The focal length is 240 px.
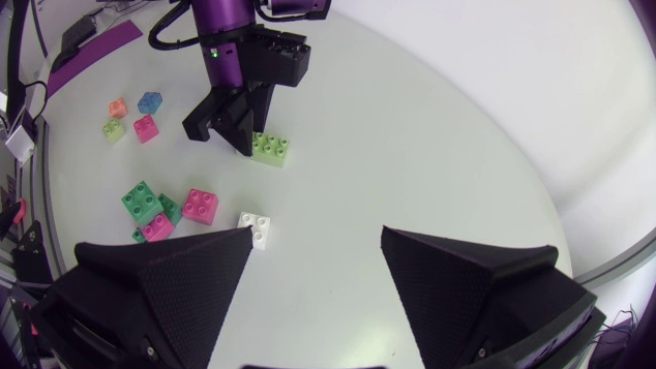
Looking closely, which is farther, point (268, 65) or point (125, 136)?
point (125, 136)

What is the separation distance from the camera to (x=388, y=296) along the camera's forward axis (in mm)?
242

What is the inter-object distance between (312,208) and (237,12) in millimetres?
219

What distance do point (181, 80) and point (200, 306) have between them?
41.2 centimetres

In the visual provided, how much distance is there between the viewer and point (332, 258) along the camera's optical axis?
0.251m

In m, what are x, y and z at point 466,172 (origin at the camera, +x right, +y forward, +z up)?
(0.251, 0.376, 0.019)

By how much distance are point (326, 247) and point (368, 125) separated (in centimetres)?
21.1

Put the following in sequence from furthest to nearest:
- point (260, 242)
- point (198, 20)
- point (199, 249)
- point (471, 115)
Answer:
point (471, 115), point (260, 242), point (198, 20), point (199, 249)

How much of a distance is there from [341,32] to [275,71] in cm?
49.3

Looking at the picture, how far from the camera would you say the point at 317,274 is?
0.238 meters

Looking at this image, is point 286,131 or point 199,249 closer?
point 199,249

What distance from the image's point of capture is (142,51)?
35.4 centimetres

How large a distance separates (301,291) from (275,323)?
43 mm

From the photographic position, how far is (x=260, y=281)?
0.220 meters

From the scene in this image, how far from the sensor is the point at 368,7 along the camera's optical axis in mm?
555

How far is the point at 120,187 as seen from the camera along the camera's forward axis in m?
0.218

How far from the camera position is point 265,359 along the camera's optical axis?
18.0cm

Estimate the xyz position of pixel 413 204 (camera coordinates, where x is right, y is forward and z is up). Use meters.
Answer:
(0.118, 0.312, -0.028)

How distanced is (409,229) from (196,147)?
30.1cm

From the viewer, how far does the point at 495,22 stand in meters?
0.355

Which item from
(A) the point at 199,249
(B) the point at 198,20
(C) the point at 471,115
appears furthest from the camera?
(C) the point at 471,115

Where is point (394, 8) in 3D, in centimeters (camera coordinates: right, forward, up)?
(19.5, 51.0, 49.2)
